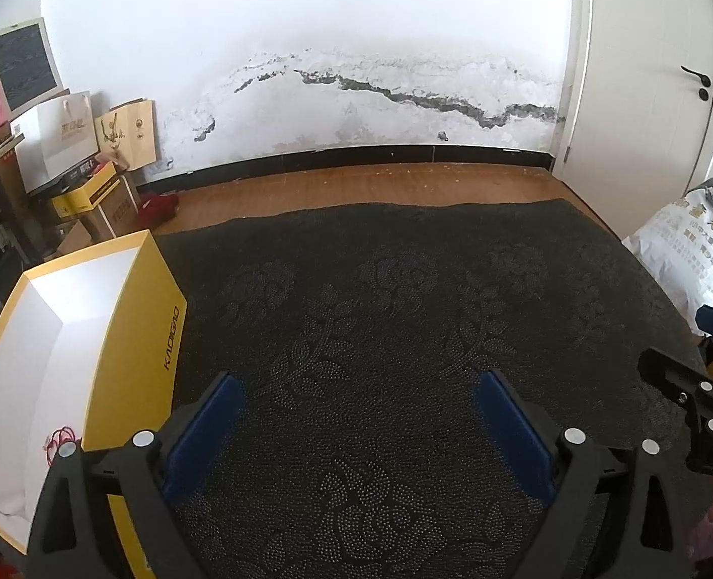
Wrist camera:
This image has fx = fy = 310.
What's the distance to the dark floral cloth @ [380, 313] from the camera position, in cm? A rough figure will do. roughly 31 cm
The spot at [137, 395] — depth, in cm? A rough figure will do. roughly 19 cm
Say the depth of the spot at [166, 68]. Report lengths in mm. roughly 971 mm
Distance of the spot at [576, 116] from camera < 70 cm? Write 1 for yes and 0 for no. 0
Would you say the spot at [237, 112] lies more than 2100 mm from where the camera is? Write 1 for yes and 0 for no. 0
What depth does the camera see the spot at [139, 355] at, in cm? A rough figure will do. roughly 20 cm
